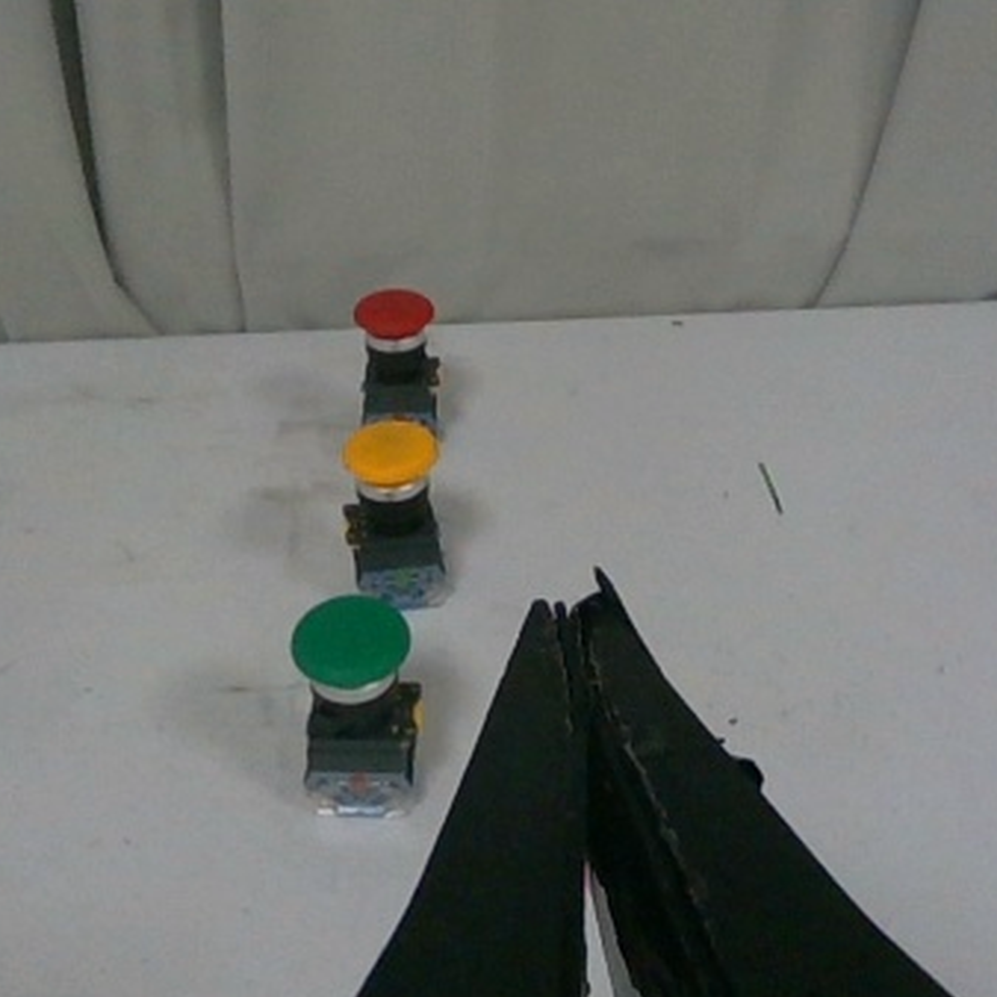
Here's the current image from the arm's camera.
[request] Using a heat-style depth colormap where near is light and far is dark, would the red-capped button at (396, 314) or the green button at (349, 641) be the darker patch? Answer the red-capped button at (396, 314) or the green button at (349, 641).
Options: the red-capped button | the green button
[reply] the red-capped button
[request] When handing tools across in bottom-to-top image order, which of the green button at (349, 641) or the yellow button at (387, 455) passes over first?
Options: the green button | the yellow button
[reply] the green button
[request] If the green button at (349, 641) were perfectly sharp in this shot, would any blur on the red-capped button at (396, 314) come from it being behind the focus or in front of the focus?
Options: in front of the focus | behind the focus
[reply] behind the focus
